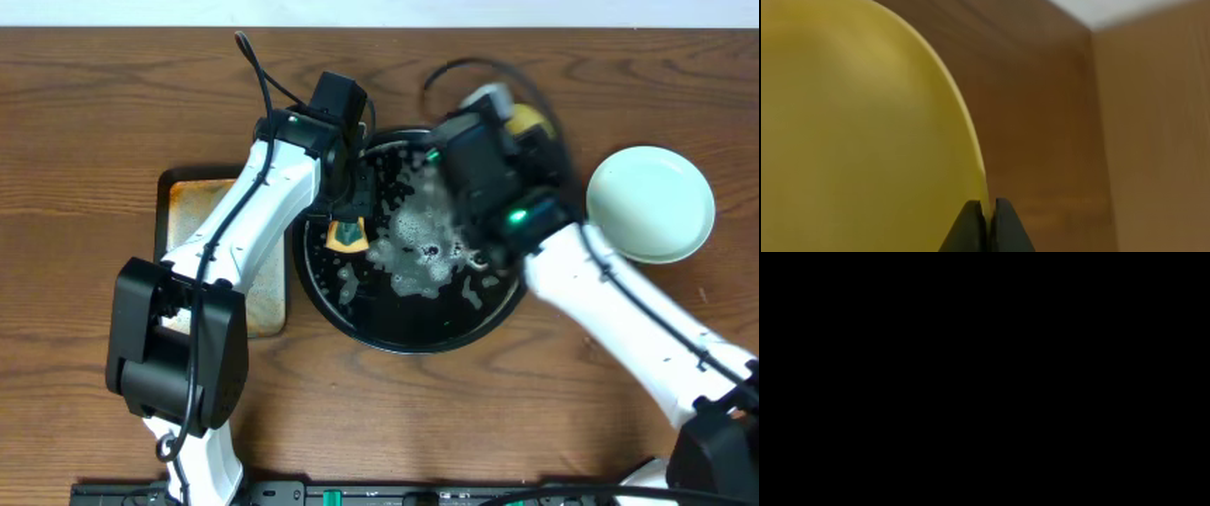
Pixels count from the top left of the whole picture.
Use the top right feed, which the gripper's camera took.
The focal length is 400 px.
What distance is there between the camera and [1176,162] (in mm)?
637

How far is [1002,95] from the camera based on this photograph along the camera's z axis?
1.662ft

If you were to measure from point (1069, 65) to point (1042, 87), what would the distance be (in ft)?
0.367

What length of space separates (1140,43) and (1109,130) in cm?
16.1

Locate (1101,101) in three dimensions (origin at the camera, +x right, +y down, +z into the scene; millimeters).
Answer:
(208, -45, 719)

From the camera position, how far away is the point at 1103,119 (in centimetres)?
71.5

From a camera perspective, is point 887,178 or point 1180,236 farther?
point 1180,236

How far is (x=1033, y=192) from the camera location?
1.702 feet

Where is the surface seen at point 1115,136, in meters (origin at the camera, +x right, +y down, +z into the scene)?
(0.226, 0.016, 0.698)

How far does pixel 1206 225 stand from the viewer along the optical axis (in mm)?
605

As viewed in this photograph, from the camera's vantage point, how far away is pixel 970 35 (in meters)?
0.476

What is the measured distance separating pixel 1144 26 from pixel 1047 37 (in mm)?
189

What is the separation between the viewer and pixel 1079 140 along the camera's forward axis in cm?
64.4

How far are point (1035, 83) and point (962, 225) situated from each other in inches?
19.92

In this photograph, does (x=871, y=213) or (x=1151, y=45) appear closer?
(x=871, y=213)

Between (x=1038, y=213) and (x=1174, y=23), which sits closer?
(x=1038, y=213)

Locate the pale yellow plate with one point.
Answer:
[778,152]

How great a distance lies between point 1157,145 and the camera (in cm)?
65.5
